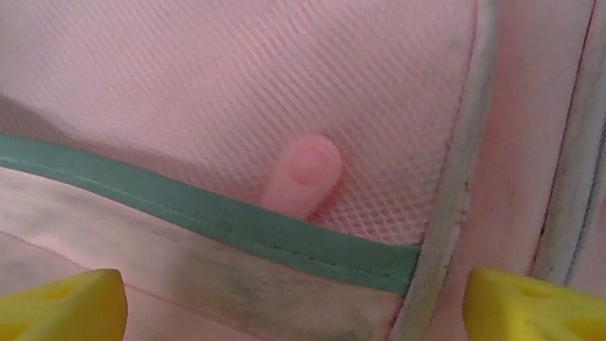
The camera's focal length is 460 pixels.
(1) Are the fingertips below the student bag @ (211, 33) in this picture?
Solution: yes
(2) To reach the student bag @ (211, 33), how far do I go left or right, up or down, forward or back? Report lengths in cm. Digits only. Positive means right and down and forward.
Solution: -2.3, -3.8, 5.9
